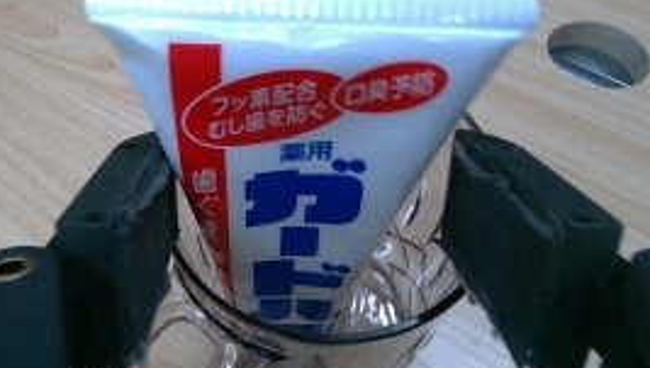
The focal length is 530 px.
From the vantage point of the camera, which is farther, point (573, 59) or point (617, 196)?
point (573, 59)

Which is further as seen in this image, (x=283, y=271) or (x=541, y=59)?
(x=541, y=59)

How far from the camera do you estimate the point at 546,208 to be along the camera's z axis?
0.08 meters

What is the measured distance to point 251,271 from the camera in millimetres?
84

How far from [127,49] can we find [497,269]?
0.212ft

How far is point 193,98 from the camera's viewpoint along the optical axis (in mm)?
61

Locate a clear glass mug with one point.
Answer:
(327, 344)

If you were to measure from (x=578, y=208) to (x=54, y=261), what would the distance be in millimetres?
71

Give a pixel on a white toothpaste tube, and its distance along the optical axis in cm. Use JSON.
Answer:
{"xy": [315, 140], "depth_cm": 6.5}

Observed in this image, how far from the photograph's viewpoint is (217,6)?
0.194ft

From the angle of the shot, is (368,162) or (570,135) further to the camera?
(570,135)

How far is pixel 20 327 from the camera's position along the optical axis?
5.5cm

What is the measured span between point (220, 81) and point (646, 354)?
57 millimetres

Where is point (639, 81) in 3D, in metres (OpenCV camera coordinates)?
(0.156, -0.052, 0.279)

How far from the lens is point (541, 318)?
7.8 centimetres

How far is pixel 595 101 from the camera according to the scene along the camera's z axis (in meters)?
0.27

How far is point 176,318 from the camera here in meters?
0.20

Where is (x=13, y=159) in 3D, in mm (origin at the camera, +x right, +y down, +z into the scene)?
(-149, -11, 238)
